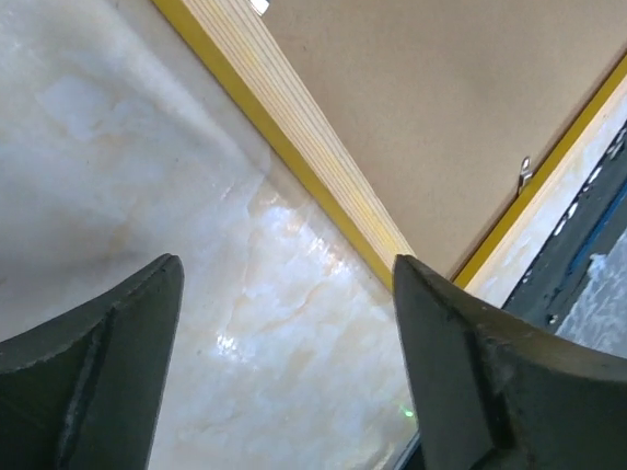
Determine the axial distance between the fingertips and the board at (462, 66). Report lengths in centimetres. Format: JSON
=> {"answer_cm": 10.1}
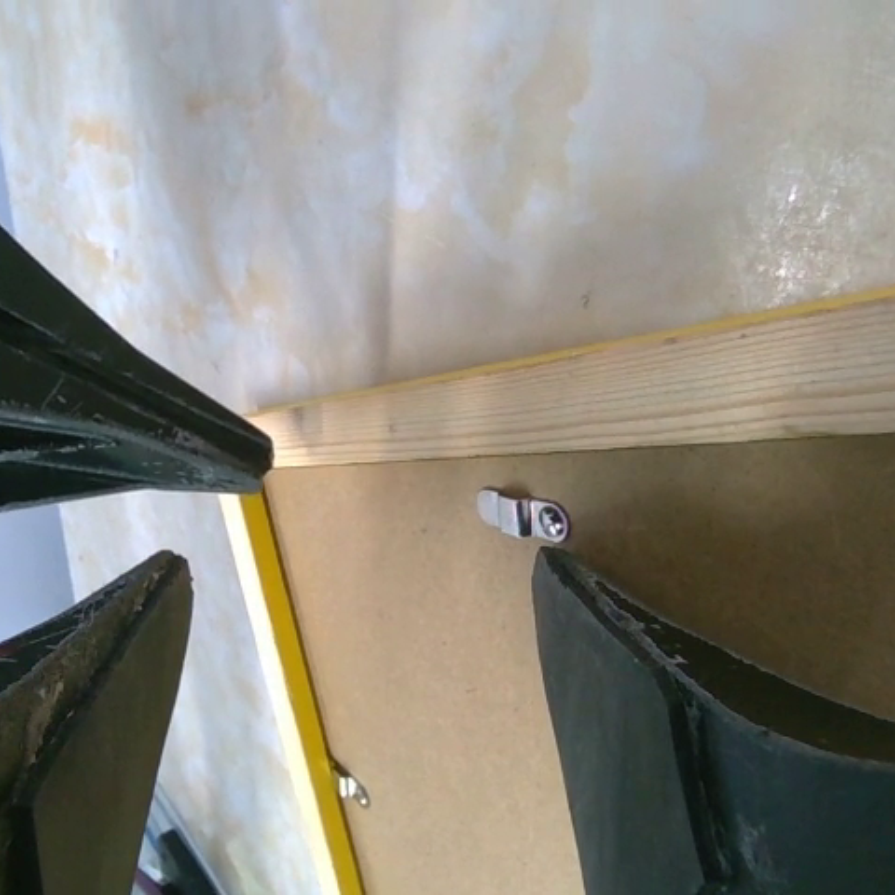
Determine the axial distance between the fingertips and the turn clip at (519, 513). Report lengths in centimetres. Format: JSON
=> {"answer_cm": 1.0}
